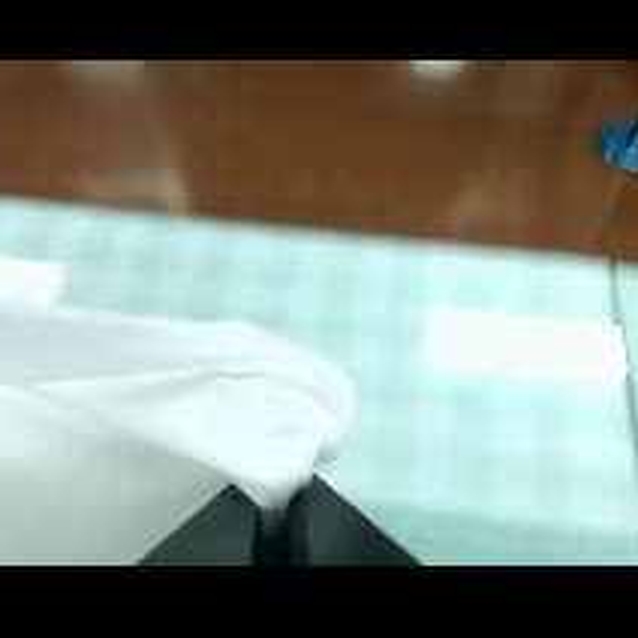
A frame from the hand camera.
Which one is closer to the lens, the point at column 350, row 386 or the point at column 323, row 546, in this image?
point at column 323, row 546
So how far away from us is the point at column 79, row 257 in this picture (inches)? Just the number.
33.5
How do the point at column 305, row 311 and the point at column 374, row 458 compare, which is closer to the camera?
point at column 374, row 458
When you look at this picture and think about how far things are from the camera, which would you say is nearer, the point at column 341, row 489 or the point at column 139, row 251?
point at column 341, row 489
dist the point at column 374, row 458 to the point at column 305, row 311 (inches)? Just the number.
7.9
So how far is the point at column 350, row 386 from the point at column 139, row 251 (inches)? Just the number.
12.7
